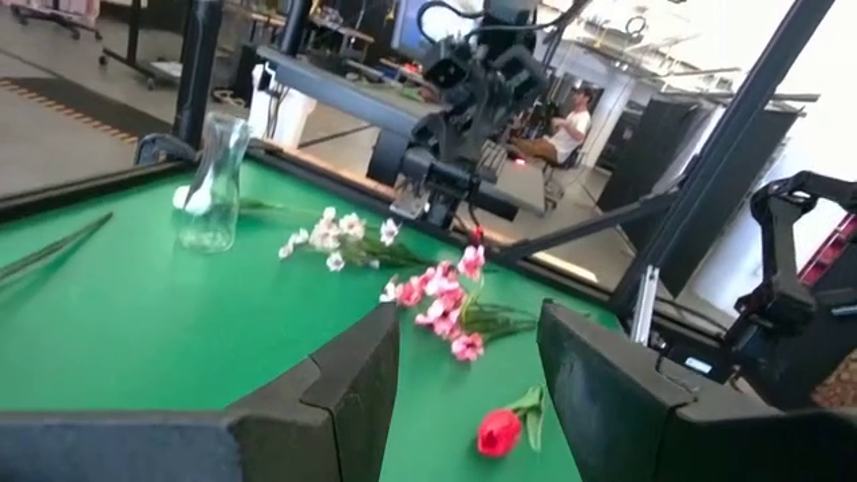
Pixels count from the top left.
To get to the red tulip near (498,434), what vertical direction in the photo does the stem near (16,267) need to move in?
Down.
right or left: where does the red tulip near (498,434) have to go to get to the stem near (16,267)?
Left.
